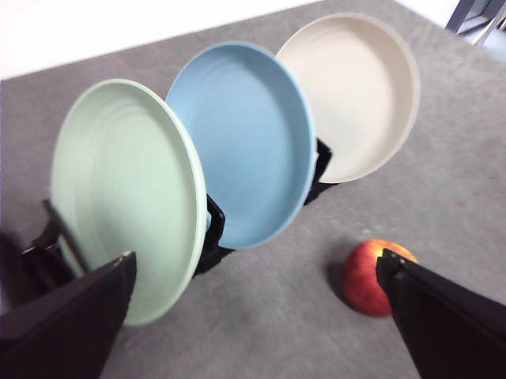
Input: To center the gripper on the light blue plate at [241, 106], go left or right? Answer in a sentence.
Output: Compared with the jaws, the light blue plate at [241, 106] is off to the left.
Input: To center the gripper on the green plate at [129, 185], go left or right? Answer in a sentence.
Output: Compared with the jaws, the green plate at [129, 185] is off to the left.
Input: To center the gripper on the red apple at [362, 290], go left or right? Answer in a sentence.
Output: Compared with the jaws, the red apple at [362, 290] is off to the right.
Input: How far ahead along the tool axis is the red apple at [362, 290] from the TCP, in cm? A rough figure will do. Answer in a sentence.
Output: In the pointing direction, the distance still to close between the jaws and the red apple at [362, 290] is 17 cm.
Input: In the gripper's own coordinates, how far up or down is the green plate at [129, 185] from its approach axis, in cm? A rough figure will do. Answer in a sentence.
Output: The gripper's vertical error to the green plate at [129, 185], expressed in its own frame, is 3 cm down.
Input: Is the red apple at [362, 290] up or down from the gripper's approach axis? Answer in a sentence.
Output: To aim directly at the red apple at [362, 290], the end effector must shift, in its own frame, down.
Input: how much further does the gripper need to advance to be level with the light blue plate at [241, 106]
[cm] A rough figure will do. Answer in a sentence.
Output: The remaining forward travel before the fingers are even with the light blue plate at [241, 106] is 25 cm.
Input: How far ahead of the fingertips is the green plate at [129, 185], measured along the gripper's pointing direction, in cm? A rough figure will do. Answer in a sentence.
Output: Measured along the approach axis, the fingertips are short of the green plate at [129, 185] by 18 cm.
